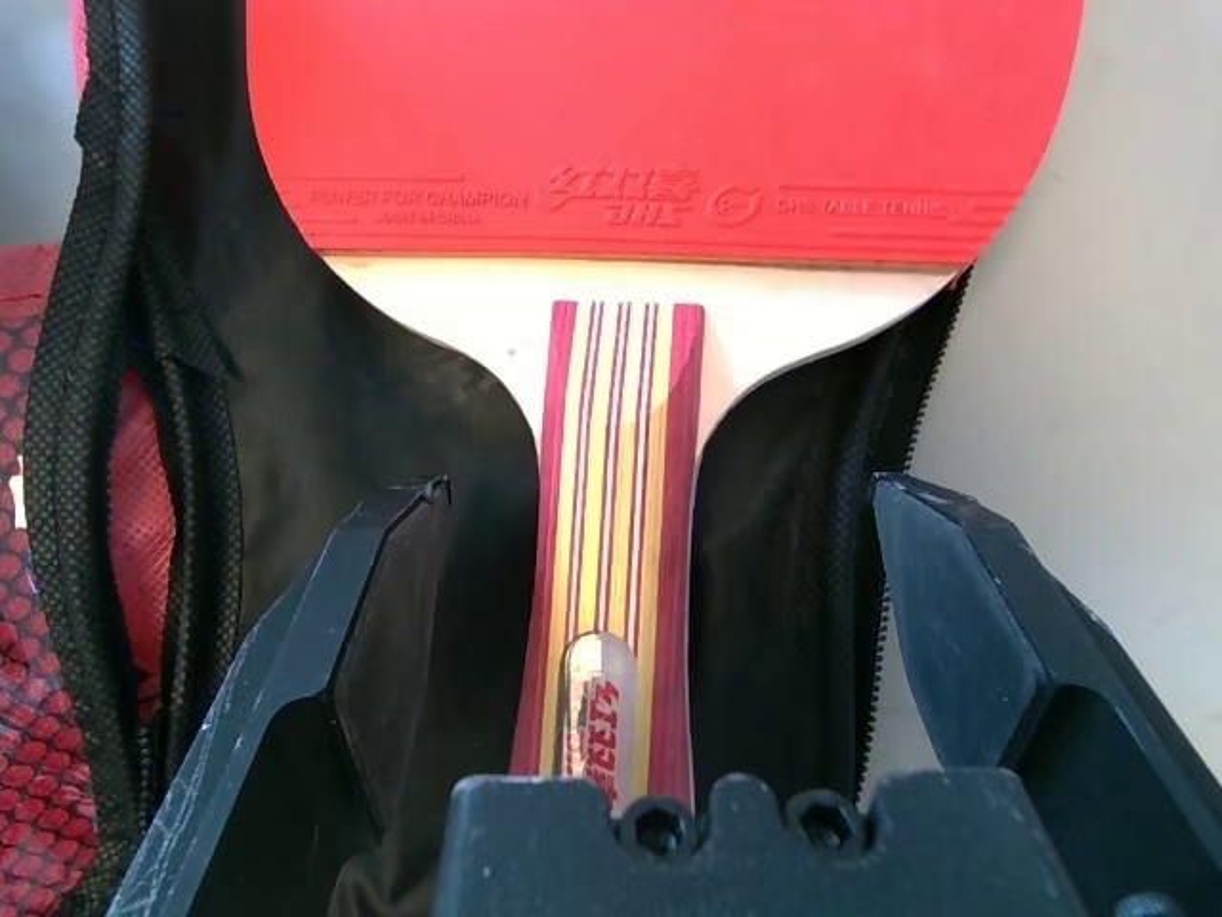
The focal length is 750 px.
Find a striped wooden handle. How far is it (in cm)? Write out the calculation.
Pixel: (604, 688)
Edges: (538, 555), (687, 559)
Apparent size = √((687 - 538)² + (559 - 555)²) = 149 px
Real size ≈ 2.3 cm
Distance from the camera = focal length × real size / apparent size = 750 × 2.3 / 149 = 11.6 cm
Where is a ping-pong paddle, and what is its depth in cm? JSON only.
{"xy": [690, 195], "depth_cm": 12.2}
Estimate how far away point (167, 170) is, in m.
0.133
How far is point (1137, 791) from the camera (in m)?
0.069
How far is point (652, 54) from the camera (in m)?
0.123
